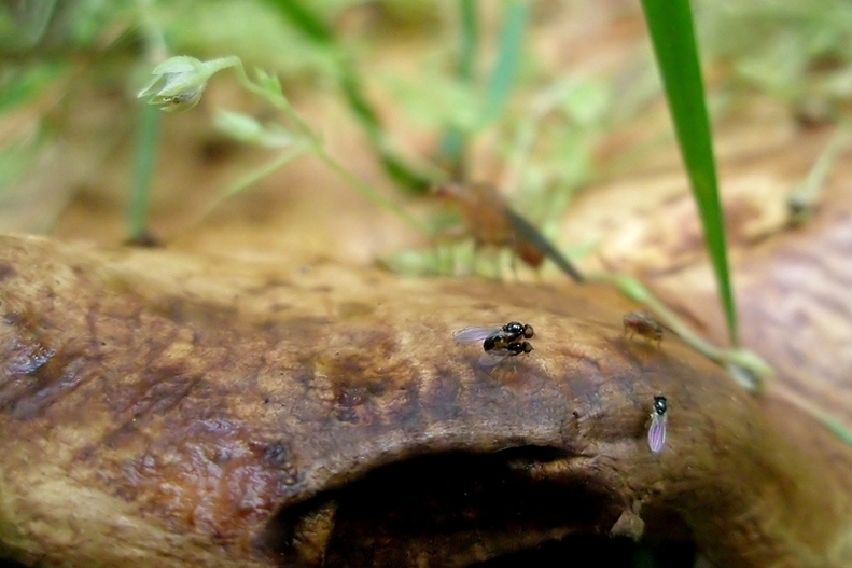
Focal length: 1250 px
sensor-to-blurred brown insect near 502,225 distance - 8.4 centimetres.
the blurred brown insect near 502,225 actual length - 1.2 centimetres.
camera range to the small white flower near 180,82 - 6.6 centimetres.
